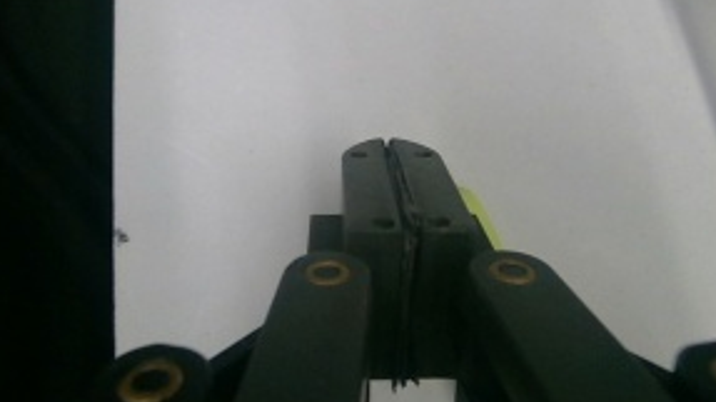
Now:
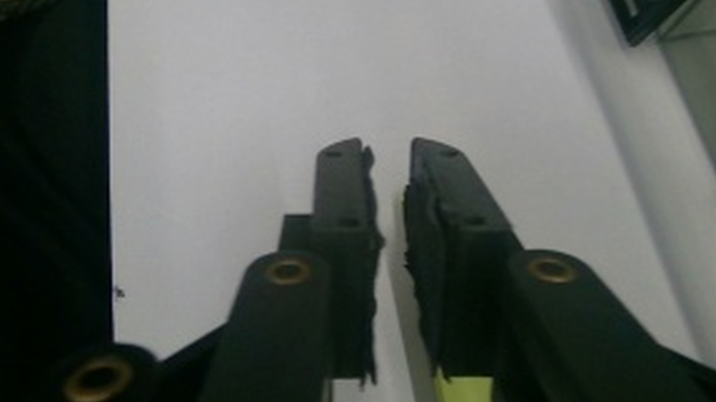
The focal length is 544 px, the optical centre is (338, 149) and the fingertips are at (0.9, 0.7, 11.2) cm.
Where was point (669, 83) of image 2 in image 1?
out of view
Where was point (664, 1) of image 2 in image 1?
out of view
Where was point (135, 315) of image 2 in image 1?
[140, 263]
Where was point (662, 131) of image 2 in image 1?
out of view
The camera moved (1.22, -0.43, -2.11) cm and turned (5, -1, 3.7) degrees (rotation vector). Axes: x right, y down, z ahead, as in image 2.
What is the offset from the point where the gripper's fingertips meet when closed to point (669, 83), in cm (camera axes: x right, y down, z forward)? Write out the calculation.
Match in image 1: out of view, so can't triangulate
Depth by eye: about 14.9 cm
Right of the camera = (x - centre x) * depth / focal length = (669 - 338) * 14.9 / 544 = 9.1 cm
Down from the camera = (y - centre y) * depth / focal length = (83 - 149) * 14.9 / 544 = -1.8 cm
From the fingertips = (right, down, depth) - fingertips = (9.1, -1.8, 14.9) - (0.9, 0.7, 11.2) = (8.2, -2.5, 3.7) cm
Is that point where the fingertips would close? no
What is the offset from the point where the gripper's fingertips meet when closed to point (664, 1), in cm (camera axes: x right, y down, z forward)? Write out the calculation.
Match in image 1: out of view, so can't triangulate
Depth by eye: about 13.3 cm
Right of the camera: about 8.1 cm
Down from the camera: about -3.7 cm
From the fingertips = (right, down, depth) - fingertips = (8.1, -3.7, 13.3) - (0.9, 0.7, 11.2) = (7.2, -4.4, 2.1) cm
Is that point where the fingertips would close? no
